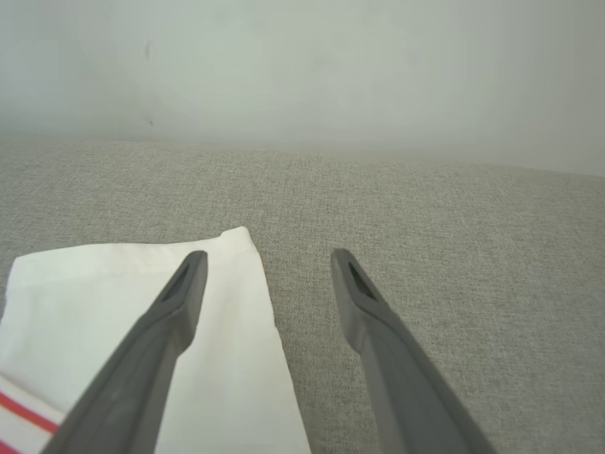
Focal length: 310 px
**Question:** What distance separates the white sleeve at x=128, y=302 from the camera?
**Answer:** 13.7 cm

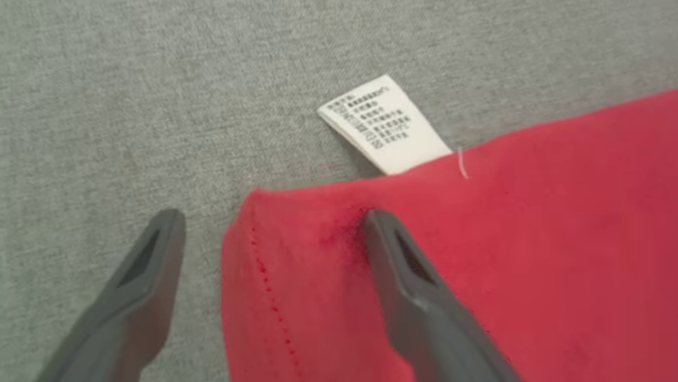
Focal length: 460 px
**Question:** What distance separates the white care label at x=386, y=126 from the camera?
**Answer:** 13.5 cm

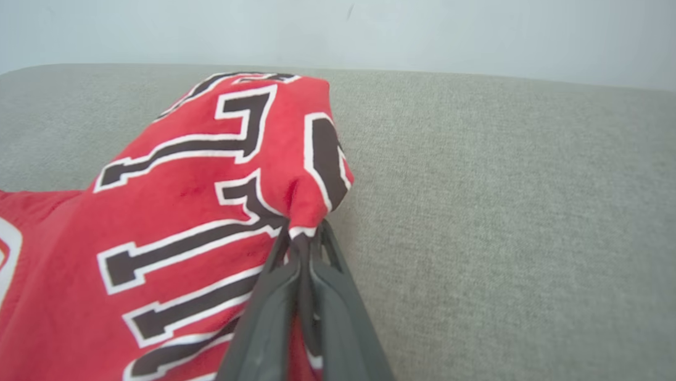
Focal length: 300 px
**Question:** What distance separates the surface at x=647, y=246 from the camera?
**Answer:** 12.5 cm

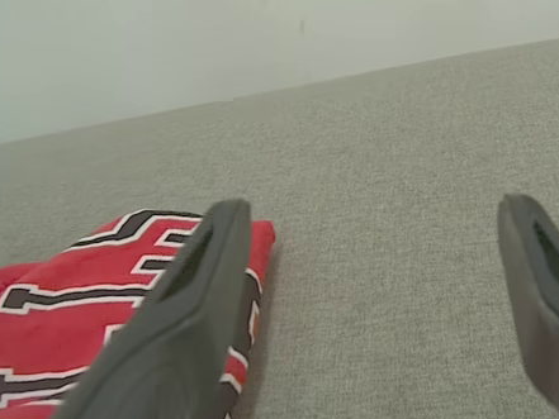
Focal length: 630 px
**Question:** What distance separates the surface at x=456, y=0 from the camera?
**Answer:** 59.3 cm

